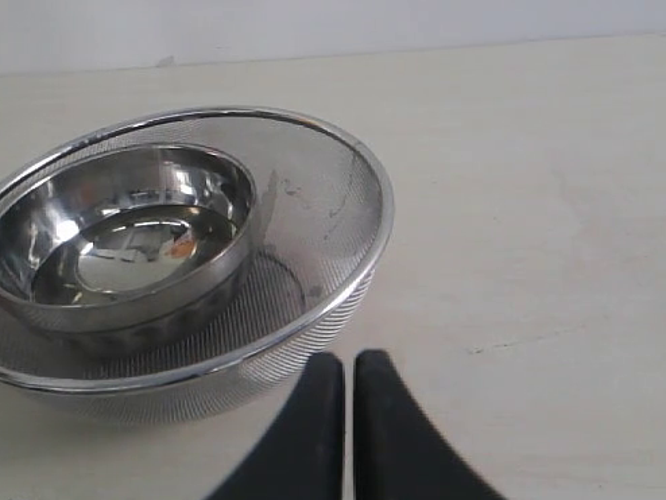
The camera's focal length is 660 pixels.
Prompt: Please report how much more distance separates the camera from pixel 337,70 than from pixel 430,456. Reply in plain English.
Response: 53.8 centimetres more distance.

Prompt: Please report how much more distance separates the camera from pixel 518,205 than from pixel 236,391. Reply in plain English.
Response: 18.2 centimetres more distance.

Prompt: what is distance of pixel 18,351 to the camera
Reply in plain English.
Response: Roughly 27.7 centimetres from the viewpoint.

